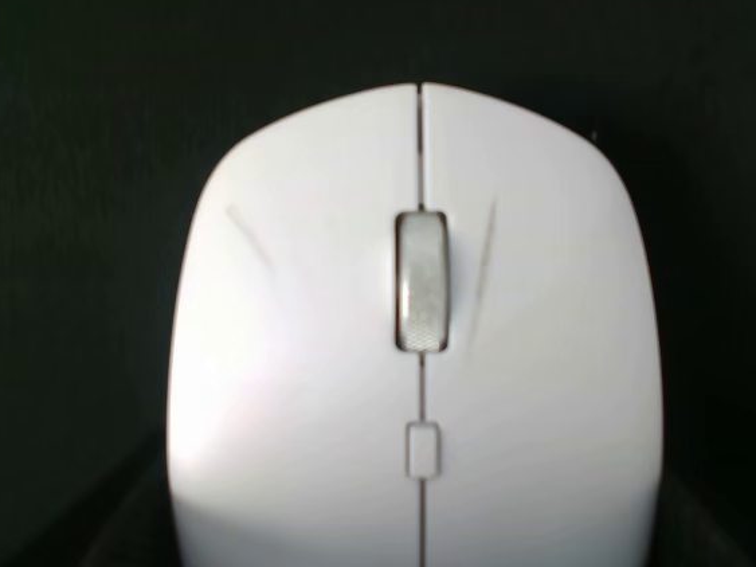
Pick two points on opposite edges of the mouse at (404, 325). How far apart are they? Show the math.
Actual span ≈ 5.6 cm
Edge pixels: (173, 325), (655, 325)
Span in pixels = 655 - 173 = 482 px
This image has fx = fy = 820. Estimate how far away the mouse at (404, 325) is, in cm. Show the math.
Distance = focal length × actual span / span in pixels = 820 × 5.6 / 482 = 9.5 cm
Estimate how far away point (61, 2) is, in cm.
12.3
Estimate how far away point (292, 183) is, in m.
0.096
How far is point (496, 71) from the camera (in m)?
0.125
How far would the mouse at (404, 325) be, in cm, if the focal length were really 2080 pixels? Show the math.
Distance = focal length × actual span / span in pixels = 2080 × 5.6 / 482 = 24.2 cm
